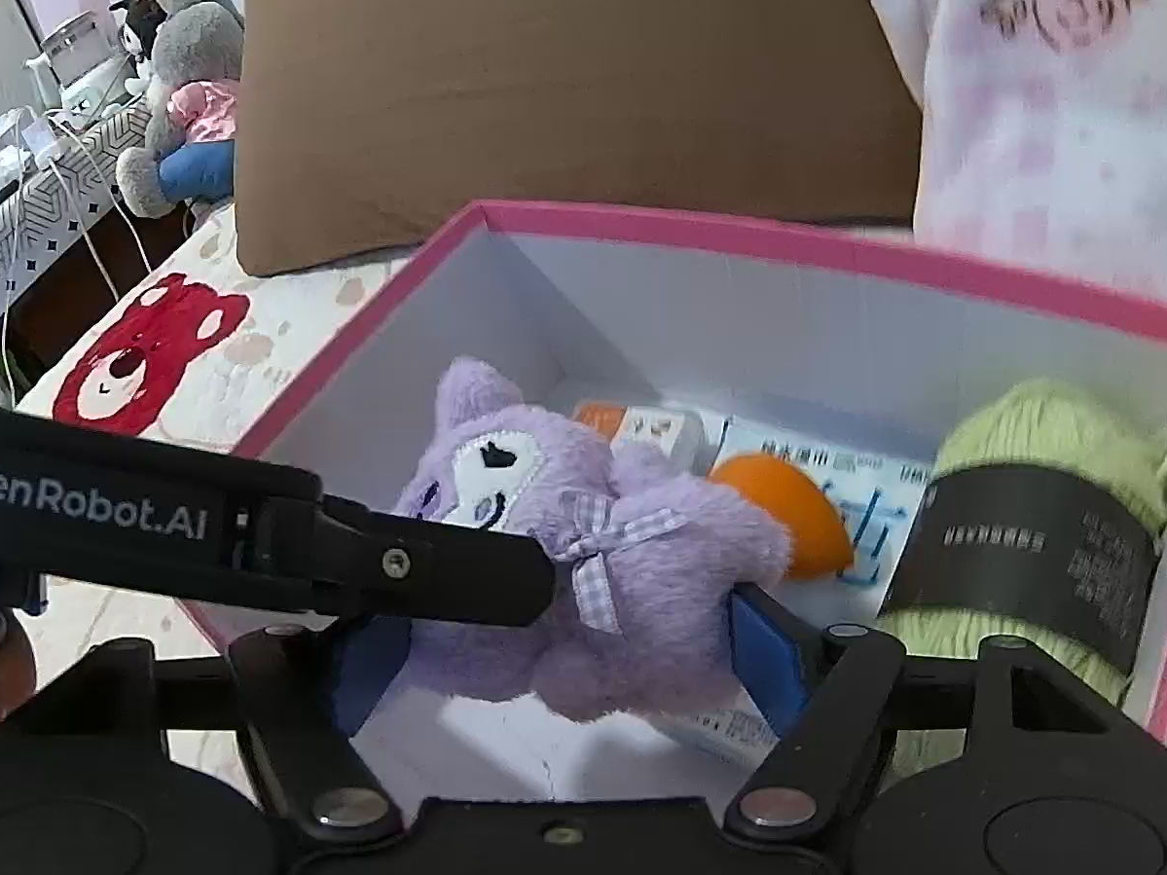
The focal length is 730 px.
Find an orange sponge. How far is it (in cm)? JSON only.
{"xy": [821, 548], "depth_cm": 21.6}
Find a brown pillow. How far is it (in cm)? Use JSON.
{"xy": [438, 55], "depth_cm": 40.6}
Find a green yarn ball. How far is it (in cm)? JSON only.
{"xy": [1054, 424], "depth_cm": 16.1}
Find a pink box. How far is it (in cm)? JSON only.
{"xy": [870, 342], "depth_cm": 23.0}
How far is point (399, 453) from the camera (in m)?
0.31
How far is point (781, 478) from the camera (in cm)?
22.4
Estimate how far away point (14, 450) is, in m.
0.07
